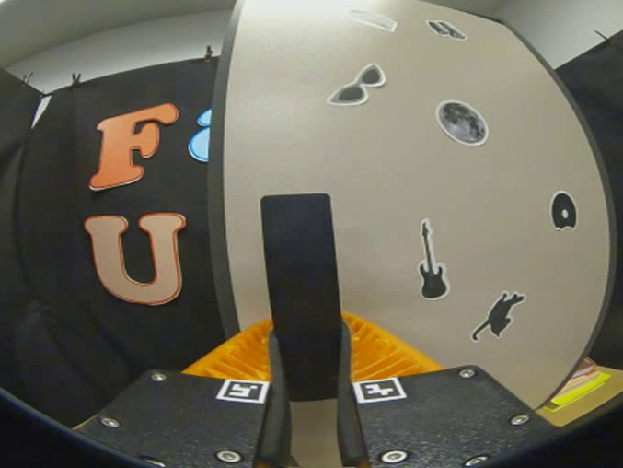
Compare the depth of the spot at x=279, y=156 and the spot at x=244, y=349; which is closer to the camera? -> The spot at x=244, y=349
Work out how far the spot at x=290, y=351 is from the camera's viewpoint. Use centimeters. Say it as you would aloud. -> Twelve centimetres
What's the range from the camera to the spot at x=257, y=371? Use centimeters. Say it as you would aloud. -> Nine centimetres
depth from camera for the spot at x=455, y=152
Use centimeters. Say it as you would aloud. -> Seventeen centimetres
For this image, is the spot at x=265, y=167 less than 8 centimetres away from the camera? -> No
